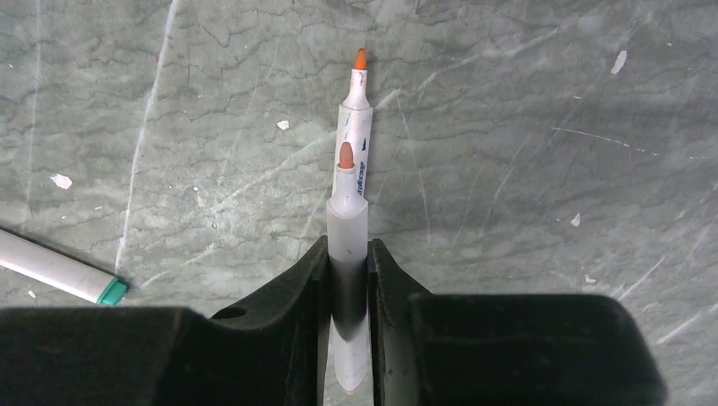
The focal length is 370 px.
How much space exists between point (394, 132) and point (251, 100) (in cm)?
5.7

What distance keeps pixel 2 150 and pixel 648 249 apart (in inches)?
11.21

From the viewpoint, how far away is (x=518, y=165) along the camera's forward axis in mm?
153

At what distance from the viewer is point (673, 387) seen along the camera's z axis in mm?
213

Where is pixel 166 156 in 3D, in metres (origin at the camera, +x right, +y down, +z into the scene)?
(-0.081, -0.018, 0.149)

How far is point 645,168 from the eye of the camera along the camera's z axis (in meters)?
0.154

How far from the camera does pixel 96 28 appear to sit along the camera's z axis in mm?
129

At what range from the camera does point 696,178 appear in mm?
157

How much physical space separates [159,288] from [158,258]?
18 millimetres

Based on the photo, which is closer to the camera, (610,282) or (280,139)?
(280,139)

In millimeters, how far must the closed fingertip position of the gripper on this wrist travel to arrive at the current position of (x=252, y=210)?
47

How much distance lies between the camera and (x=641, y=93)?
0.141 m

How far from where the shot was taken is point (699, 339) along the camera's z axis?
0.647 ft

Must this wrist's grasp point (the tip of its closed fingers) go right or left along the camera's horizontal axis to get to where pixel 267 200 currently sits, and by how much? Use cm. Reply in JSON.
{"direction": "left", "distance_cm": 3.6}

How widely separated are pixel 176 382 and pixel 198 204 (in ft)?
0.453

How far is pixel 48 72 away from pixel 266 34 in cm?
8.3

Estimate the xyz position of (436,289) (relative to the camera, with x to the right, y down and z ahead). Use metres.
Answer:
(0.035, 0.043, 0.180)

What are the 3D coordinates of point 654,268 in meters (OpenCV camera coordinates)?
(0.140, 0.033, 0.176)

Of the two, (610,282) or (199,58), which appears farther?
(610,282)

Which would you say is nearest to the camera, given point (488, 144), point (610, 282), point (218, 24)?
point (218, 24)

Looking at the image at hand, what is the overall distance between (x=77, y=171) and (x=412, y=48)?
0.474 ft

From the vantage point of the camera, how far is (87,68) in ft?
0.440

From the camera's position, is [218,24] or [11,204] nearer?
[218,24]

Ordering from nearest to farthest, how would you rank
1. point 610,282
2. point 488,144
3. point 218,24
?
1. point 218,24
2. point 488,144
3. point 610,282

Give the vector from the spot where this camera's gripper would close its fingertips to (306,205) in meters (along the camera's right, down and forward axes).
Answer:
(-0.020, -0.017, 0.010)

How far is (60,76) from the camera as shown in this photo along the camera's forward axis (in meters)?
0.135

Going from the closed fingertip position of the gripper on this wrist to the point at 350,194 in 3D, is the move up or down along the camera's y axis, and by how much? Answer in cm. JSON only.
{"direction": "up", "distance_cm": 2.1}
